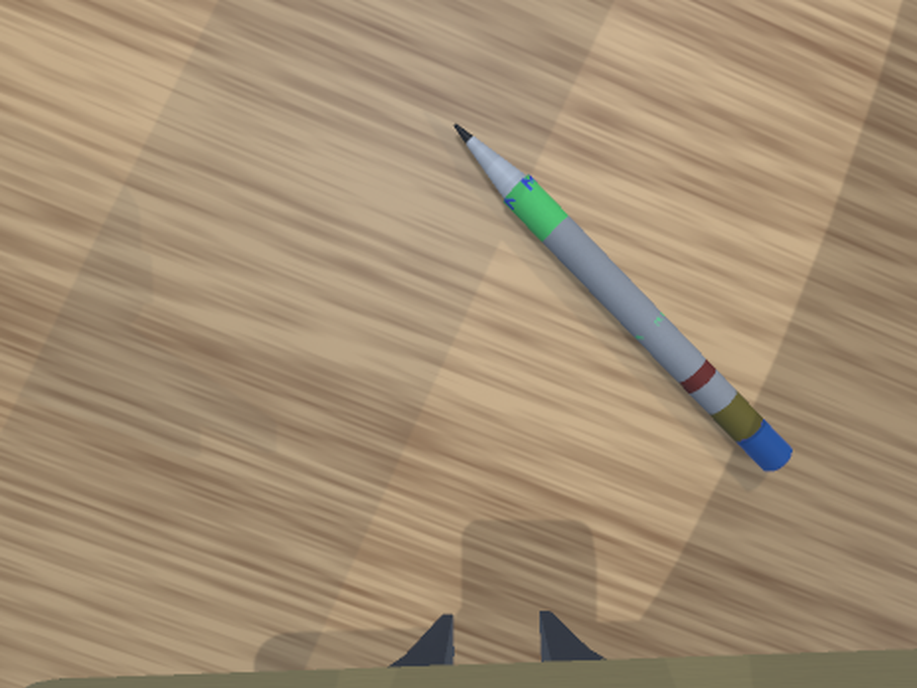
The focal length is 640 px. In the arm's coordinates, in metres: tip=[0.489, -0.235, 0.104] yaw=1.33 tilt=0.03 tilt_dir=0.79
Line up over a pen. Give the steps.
Pen: at (631, 309)
Where the gripper would land: (491, 562)
Offset right in the image ≈ 0.040 m
Offset up in the image ≈ 0.074 m
Image right, in the arm's axes = (cos(yaw), sin(yaw)) = (cos(1.33), sin(1.33)) = (0.238, 0.971)
Image up, in the arm's axes = (-sin(yaw), cos(yaw)) = (-0.971, 0.238)
Move = offset right * image right + offset up * image up = 0.040 * (0.238, 0.971) + 0.074 * (-0.971, 0.238) = (-0.062, 0.056) m
Target = tip + move = (0.489, -0.235) + (-0.062, 0.056) = (0.427, -0.179) m
Distance to move = sqrt((-0.062)^2 + 0.056^2) = 0.084 m
Lined up before the move (within 0.02 m)? 0.084 >= 0.02, so no
